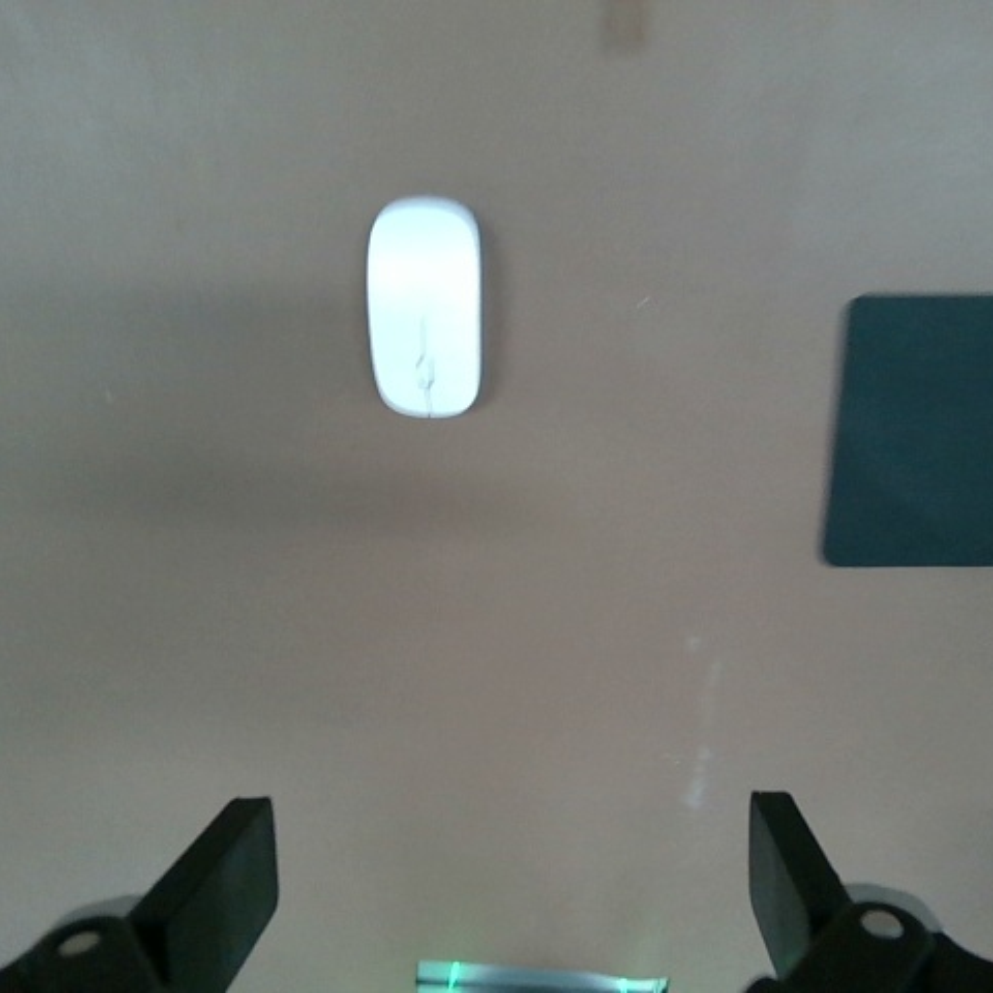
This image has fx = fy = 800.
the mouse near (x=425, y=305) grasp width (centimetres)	6.1
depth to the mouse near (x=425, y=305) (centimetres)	42.7
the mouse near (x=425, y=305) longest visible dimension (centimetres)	11.6
